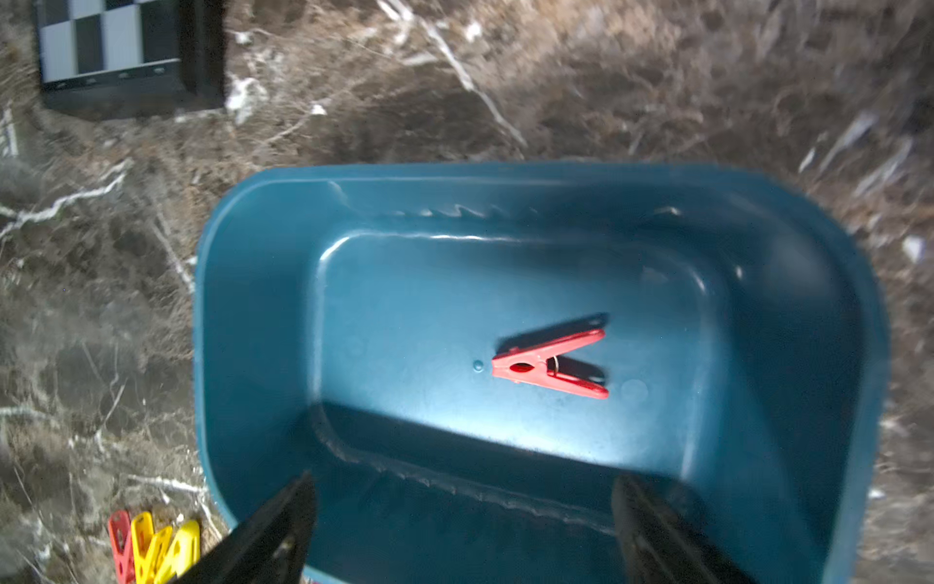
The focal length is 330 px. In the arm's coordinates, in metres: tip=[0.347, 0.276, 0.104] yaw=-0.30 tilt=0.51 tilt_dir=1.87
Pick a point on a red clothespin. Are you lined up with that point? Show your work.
Red clothespin: pixel (517, 366)
Going straight down, the gripper lands at: (511, 393)
Error right in the picture ≈ 0.004 m
Error up in the picture ≈ 0.016 m
Picture right, in the arm's axes = (cos(yaw), sin(yaw)) = (cos(-0.30), sin(-0.30)) = (0.955, -0.296)
Picture up, in the arm's axes = (-sin(yaw), cos(yaw)) = (0.296, 0.955)
Move = error right * picture right + error up * picture up = 0.004 * (0.955, -0.296) + 0.016 * (0.296, 0.955) = (0.009, 0.014) m
Goal = tip + move = (0.347, 0.276) + (0.009, 0.014) = (0.356, 0.290) m
Length of the move = sqrt(0.009^2 + 0.014^2) = 0.017 m
Lined up (within 0.02 m)? 0.017 < 0.02, so yes
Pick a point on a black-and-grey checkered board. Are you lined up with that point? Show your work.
Black-and-grey checkered board: pixel (95, 35)
Going straight down, the gripper lands at: (511, 393)
Error right in the picture ≈ -0.263 m
Error up in the picture ≈ 0.200 m
Picture right, in the arm's axes = (cos(yaw), sin(yaw)) = (cos(-0.30), sin(-0.30)) = (0.955, -0.296)
Picture up, in the arm's axes = (-sin(yaw), cos(yaw)) = (0.296, 0.955)
Move = error right * picture right + error up * picture up = -0.263 * (0.955, -0.296) + 0.200 * (0.296, 0.955) = (-0.192, 0.269) m
Goal = tip + move = (0.347, 0.276) + (-0.192, 0.269) = (0.155, 0.545) m
Length of the move = sqrt((-0.192)^2 + 0.269^2) = 0.330 m
Lined up (within 0.02 m)? 0.330 >= 0.02, so no
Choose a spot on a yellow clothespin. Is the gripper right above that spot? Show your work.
Yellow clothespin: pixel (183, 554)
Going straight down, the gripper lands at: (511, 393)
Error right in the picture ≈ -0.250 m
Error up in the picture ≈ -0.141 m
Picture right, in the arm's axes = (cos(yaw), sin(yaw)) = (cos(-0.30), sin(-0.30)) = (0.955, -0.296)
Picture up, in the arm's axes = (-sin(yaw), cos(yaw)) = (0.296, 0.955)
Move = error right * picture right + error up * picture up = -0.250 * (0.955, -0.296) + (-0.141) * (0.296, 0.955) = (-0.280, -0.061) m
Goal = tip + move = (0.347, 0.276) + (-0.280, -0.061) = (0.067, 0.215) m
Length of the move = sqrt((-0.280)^2 + (-0.061)^2) = 0.287 m
Lined up (within 0.02 m)? 0.287 >= 0.02, so no
